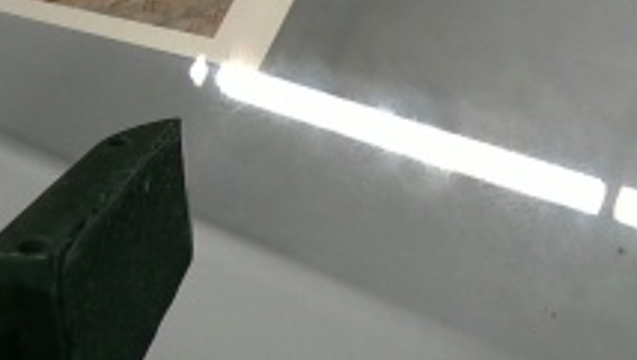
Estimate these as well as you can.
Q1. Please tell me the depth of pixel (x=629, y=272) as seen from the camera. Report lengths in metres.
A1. ~0.144 m

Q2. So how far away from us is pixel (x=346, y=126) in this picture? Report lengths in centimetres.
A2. ~19.0 cm

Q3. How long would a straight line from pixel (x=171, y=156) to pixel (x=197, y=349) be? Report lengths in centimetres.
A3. ~8.9 cm

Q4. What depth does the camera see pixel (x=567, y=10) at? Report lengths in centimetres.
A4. ~18.5 cm

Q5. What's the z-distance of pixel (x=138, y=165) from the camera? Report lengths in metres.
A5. ~0.085 m

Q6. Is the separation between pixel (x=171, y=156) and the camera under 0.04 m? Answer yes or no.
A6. no

